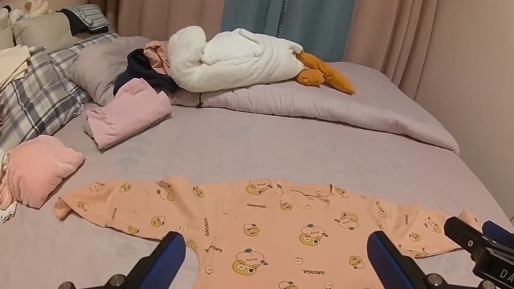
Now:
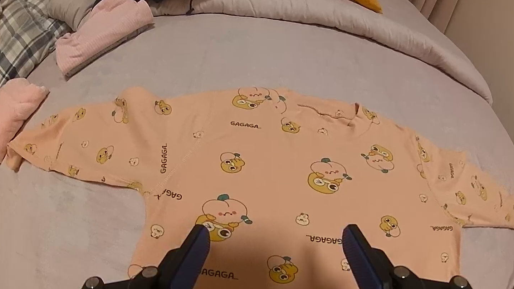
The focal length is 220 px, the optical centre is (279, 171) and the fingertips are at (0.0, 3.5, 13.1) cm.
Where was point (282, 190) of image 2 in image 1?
[284, 245]
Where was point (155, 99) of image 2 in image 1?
[192, 186]
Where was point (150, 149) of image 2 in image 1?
[196, 220]
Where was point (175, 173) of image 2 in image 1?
[216, 236]
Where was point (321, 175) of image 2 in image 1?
[307, 235]
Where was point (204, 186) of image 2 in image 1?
[236, 244]
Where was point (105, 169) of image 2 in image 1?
[160, 231]
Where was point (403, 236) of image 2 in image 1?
[366, 268]
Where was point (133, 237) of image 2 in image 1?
[190, 274]
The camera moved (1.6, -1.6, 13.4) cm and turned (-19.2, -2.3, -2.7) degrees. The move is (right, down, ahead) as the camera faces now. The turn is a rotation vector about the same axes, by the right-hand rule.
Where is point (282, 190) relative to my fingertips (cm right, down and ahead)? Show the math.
In image 1: (284, 245)
Lens distortion: too large to triangulate
Estimated depth ≈ 20.6 cm
Right of the camera = (x − centre x) × depth ÷ focal length = (282 − 279) × 20.6 ÷ 220 = 0.3 cm
Down from the camera = (y − centre y) × depth ÷ focal length = (190 − 171) × 20.6 ÷ 220 = 1.8 cm
Offset = (right, down, depth) − fingertips = (0.3, 1.8, 20.6) − (0.0, 3.5, 13.1) = (0.3, -1.7, 7.5) cm
If I closed now, would that point be between the fingertips? no
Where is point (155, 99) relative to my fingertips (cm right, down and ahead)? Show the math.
In image 1: (192, 186)
Lens distortion: too large to triangulate
Estimated depth ≈ 22.9 cm
Right of the camera ≈ -15.3 cm
Down from the camera ≈ -8.7 cm
Offset = (right, down, depth) − fingertips = (-15.3, -8.7, 22.9) − (0.0, 3.5, 13.1) = (-15.3, -12.2, 9.8) cm
If I closed now, would that point be between the fingertips? no
